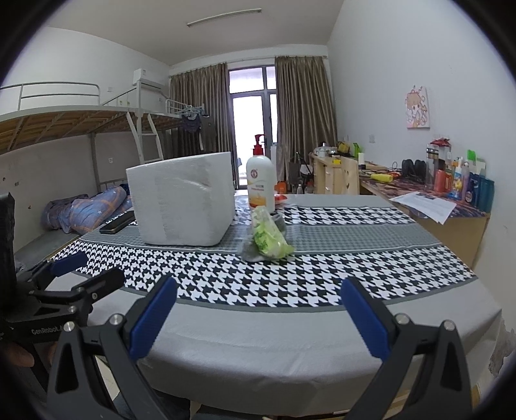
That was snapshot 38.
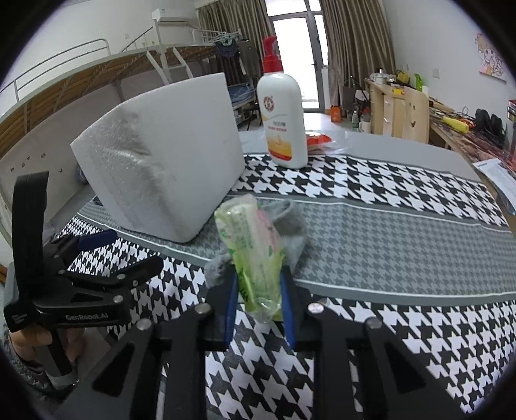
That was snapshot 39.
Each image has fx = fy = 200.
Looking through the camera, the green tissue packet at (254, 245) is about 0.11 meters away.
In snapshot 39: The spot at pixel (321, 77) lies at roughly 2.66 meters from the camera.
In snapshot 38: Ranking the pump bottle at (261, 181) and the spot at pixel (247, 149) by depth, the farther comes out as the spot at pixel (247, 149).
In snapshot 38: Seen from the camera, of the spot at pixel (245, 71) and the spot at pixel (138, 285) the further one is the spot at pixel (245, 71).
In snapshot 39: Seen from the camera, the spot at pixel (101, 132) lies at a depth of 0.13 meters.
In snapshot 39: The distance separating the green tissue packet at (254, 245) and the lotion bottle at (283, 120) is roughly 0.20 meters.
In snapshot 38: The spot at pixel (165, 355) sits 0.15 meters from the camera.
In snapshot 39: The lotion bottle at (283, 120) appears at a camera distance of 0.24 meters.
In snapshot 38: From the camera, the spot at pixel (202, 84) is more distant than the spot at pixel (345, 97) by 0.87 meters.
